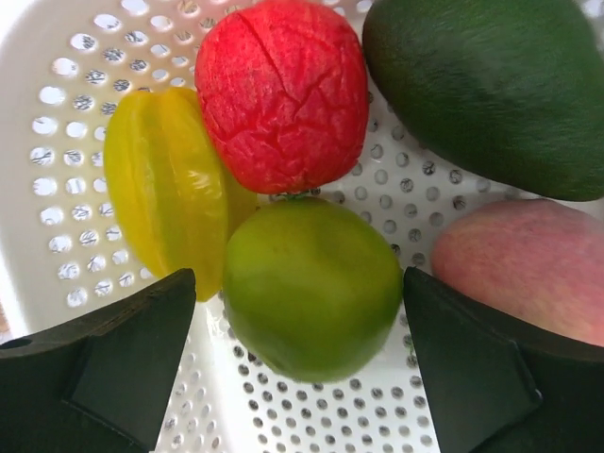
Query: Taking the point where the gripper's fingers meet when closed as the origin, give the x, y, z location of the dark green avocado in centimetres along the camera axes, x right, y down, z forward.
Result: (5.5, -6.1, -4.6)
